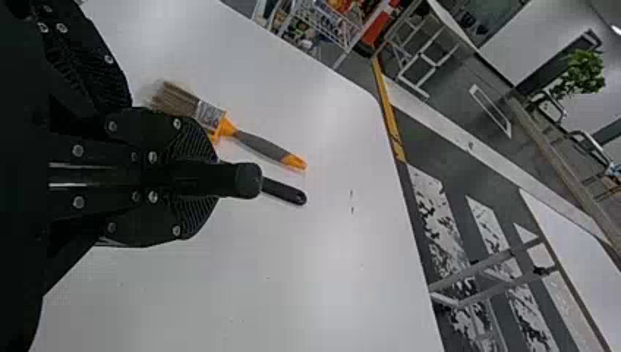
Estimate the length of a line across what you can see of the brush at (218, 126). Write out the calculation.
Actual size ~ 18.9 cm
Edges: (159, 91), (281, 163)
Size in pixels = sqrt((281 - 159)**2 + (163 - 91)**2) = 142 px
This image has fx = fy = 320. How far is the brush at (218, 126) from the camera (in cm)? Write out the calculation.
Depth = focal length * actual size / size in pixels = 320 * 18.9 / 142 = 42.6 cm
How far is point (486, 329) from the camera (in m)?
1.797
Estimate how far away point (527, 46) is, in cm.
668.8
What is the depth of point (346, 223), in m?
0.485
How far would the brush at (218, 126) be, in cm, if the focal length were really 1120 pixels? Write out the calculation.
Depth = focal length * actual size / size in pixels = 1120 * 18.9 / 142 = 149.1 cm
